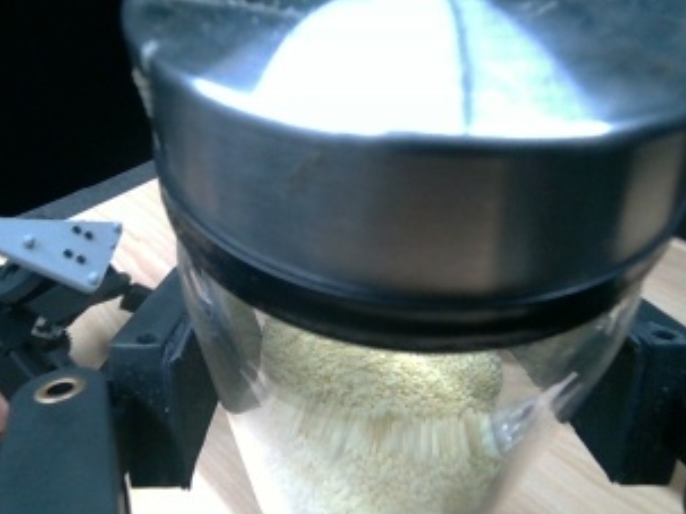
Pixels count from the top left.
How far away does pixel 100,424 sit from the point where this was shot? Answer in a sentence.
In this image, the depth of pixel 100,424 is roughly 5.7 cm.
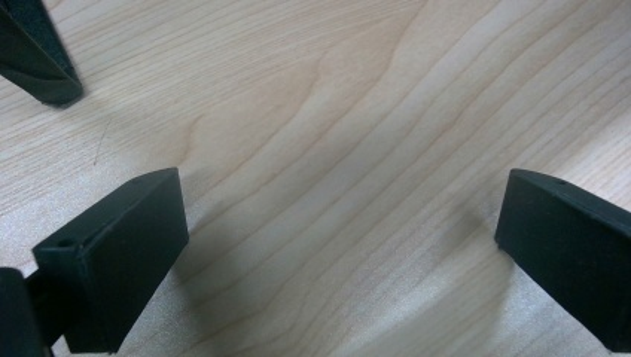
How far away does pixel 411,23 sit from the point where this was shot? Answer in a sentence.
In this image, the depth of pixel 411,23 is roughly 15.1 cm.
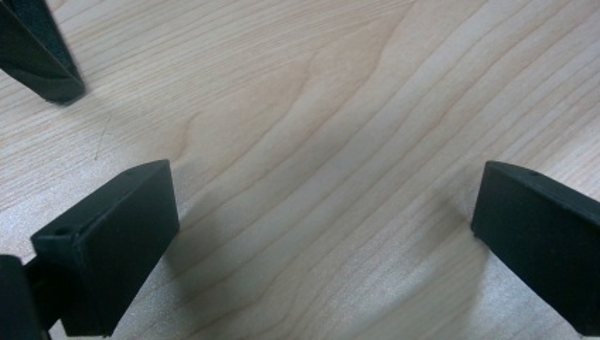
How far away does pixel 238,112 sit from the point where this was shot? Answer in a sentence.
In this image, the depth of pixel 238,112 is roughly 12.7 cm.
